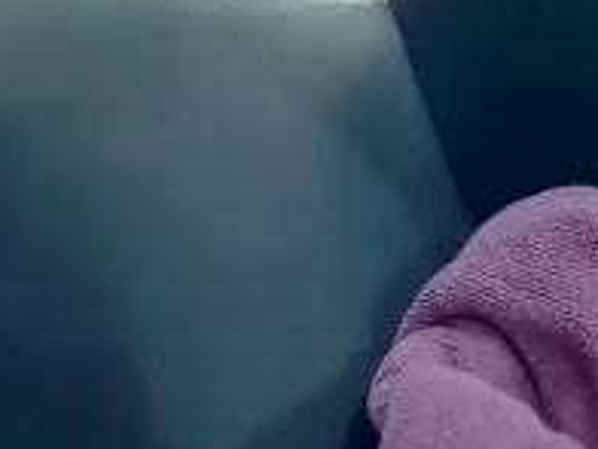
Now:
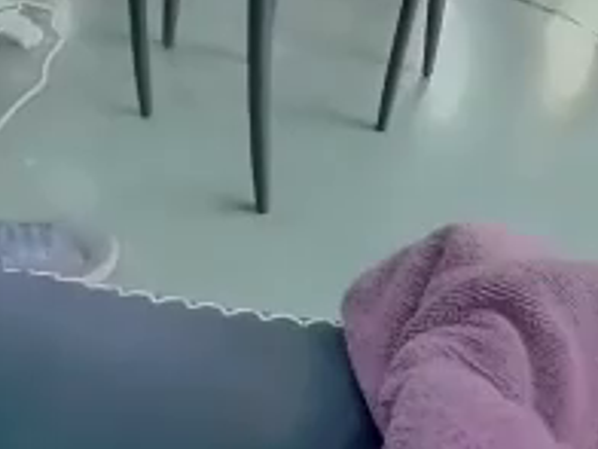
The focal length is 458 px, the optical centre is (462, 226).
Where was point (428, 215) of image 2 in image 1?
hidden
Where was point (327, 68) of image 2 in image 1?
out of view
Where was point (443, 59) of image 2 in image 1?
out of view
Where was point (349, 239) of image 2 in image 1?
hidden
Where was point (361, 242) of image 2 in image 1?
hidden
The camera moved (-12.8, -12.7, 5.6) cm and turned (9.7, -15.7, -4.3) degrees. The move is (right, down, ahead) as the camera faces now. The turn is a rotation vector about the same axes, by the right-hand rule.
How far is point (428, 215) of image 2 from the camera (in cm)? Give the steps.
Same point in image 1: hidden, so can't triangulate
Depth by eye ≈ 82.0 cm
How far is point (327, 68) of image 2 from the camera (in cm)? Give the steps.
Same point in image 1: out of view, so can't triangulate
Depth by eye ≈ 105.6 cm
